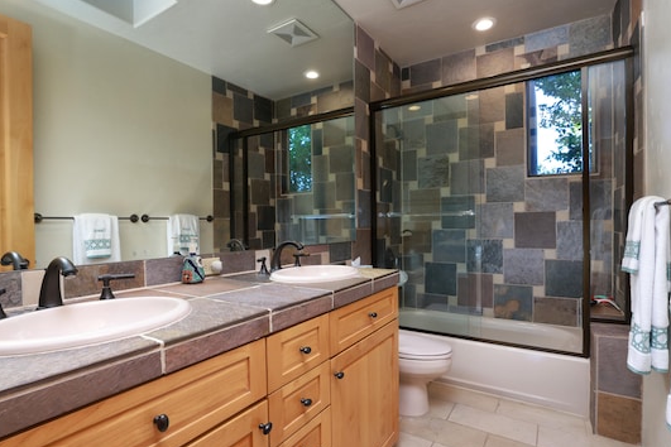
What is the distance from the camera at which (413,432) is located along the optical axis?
1.89m

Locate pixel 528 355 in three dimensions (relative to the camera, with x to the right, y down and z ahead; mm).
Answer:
(1198, 820, 2158)

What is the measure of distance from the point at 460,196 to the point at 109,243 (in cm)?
240

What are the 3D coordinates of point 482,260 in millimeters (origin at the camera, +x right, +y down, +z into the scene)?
(1201, 307, 2855)

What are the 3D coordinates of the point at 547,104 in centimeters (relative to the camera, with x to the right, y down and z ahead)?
(160, -90, 264)

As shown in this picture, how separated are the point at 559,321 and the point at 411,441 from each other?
60.8 inches

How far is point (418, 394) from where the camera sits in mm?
2065

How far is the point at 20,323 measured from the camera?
2.70 feet

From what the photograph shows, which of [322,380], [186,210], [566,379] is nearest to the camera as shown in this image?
[322,380]

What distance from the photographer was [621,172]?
2.07 metres

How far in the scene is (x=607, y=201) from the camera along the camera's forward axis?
7.68 feet

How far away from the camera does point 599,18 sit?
2.47 m

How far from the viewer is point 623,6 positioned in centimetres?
212

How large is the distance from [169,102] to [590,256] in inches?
101

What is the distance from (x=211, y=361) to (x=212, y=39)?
1.40m

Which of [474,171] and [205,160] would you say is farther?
[474,171]

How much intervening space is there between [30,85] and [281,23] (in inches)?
50.3

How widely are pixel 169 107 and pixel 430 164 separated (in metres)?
2.07

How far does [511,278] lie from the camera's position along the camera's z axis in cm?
279

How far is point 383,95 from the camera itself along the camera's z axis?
2842 millimetres

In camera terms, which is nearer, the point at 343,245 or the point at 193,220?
the point at 193,220

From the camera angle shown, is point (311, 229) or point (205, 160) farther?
point (311, 229)

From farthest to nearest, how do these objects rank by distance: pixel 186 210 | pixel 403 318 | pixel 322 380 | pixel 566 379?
1. pixel 403 318
2. pixel 566 379
3. pixel 186 210
4. pixel 322 380
